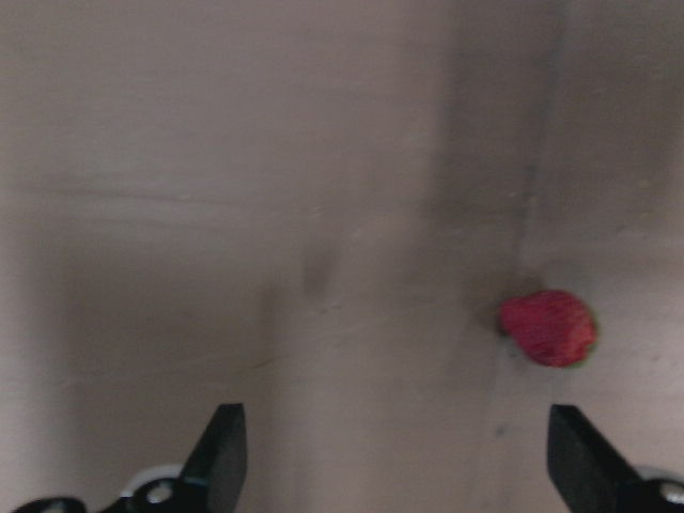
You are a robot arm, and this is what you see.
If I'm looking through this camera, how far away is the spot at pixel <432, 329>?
About 0.217 metres.
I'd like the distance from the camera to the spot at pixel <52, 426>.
About 0.203 metres.
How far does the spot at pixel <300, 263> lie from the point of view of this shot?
About 0.203 metres.
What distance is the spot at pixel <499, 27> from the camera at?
About 0.195 metres.
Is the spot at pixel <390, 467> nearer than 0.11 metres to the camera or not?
No.
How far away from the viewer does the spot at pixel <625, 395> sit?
About 0.238 metres.
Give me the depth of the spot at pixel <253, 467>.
About 0.218 metres.
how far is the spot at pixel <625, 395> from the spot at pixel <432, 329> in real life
About 0.105 metres.
